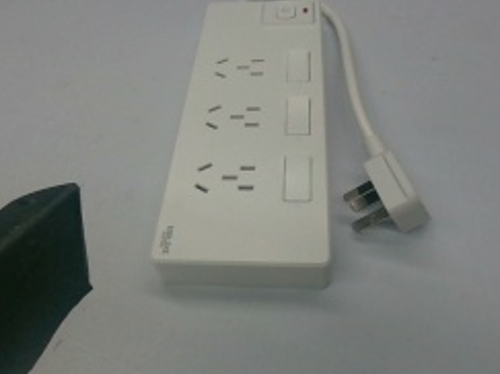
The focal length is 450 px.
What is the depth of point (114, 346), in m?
0.212
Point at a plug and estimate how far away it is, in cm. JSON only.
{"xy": [387, 188], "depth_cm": 21.8}
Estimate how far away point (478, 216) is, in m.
0.240
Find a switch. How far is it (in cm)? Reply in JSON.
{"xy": [297, 165], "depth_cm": 23.8}
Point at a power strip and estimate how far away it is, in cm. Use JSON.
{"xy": [241, 229], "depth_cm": 21.8}
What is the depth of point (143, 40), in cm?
35.9
